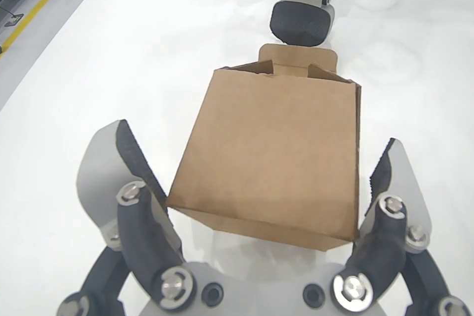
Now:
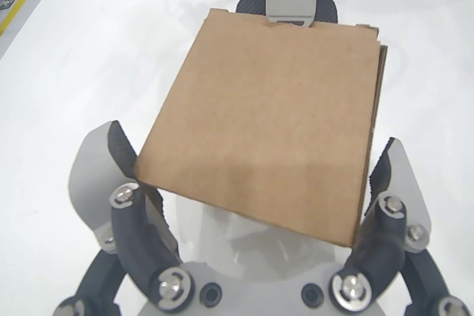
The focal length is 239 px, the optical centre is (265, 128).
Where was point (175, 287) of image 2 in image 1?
on the gripper
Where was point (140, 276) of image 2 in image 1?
on the gripper
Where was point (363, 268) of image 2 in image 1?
on the gripper
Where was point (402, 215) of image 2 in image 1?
on the gripper
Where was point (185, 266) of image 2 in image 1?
on the gripper
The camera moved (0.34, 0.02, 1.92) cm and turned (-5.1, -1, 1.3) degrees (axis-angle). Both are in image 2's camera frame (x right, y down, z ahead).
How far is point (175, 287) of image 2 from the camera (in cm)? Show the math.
Match in image 1: it moves with the camera, so can't triangulate
Depth ≈ 5.7 cm
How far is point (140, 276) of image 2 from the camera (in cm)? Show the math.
Match in image 1: it moves with the camera, so can't triangulate
Depth ≈ 6.1 cm
